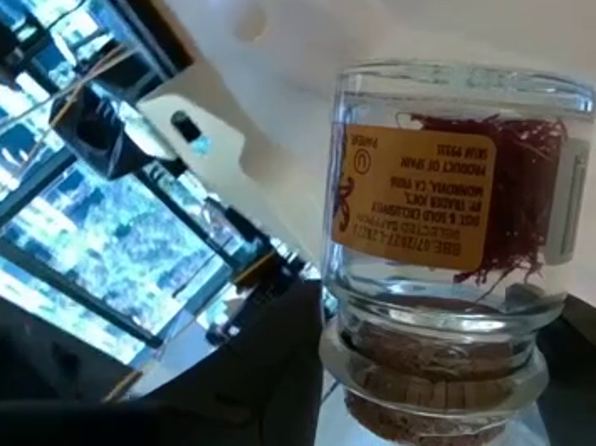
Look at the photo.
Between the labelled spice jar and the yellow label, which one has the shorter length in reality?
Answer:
The yellow label.
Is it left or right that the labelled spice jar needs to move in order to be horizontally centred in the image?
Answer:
Left.
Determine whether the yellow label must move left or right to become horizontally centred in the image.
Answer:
Left.
